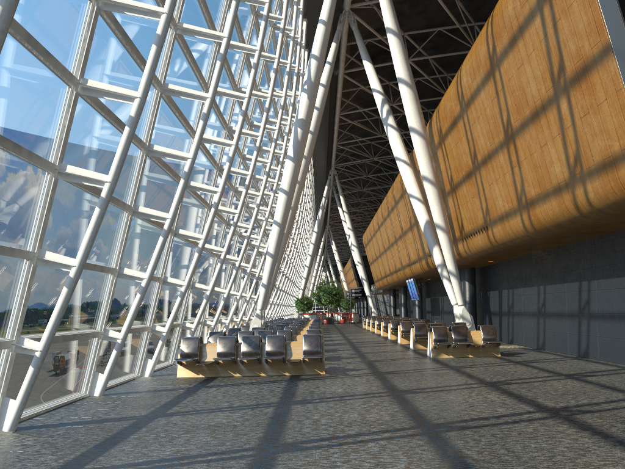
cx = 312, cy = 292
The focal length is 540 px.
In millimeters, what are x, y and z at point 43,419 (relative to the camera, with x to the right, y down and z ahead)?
(-3666, 1729, 7338)

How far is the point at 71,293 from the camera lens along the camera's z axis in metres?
6.71

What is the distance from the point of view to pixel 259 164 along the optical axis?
845 inches

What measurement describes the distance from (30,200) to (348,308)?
55.7 meters

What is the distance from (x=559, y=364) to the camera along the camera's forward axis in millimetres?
12499

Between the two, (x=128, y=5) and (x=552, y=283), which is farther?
(x=552, y=283)

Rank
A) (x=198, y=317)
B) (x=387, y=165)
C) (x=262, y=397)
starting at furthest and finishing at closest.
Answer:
(x=387, y=165) > (x=198, y=317) > (x=262, y=397)

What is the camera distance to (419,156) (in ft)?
60.8

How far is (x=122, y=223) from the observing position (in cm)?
936

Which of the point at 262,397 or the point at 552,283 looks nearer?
the point at 262,397

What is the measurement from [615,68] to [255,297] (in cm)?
1923

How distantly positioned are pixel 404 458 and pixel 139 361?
8.44 meters

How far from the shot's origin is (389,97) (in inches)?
1603

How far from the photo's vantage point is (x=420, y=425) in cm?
644

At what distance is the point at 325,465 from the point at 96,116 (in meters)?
5.81

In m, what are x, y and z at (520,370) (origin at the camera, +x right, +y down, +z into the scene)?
(4.46, 1.67, 11.52)

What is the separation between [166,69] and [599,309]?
36.7ft

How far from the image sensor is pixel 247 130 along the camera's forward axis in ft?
49.0

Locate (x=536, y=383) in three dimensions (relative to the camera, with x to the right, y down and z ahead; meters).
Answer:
(4.03, 1.62, 9.68)

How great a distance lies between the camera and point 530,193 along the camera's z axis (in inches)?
486

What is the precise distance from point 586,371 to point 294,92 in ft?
47.6

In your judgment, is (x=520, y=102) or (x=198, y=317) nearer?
(x=520, y=102)

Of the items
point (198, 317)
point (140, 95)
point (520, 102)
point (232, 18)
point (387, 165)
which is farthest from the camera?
point (387, 165)
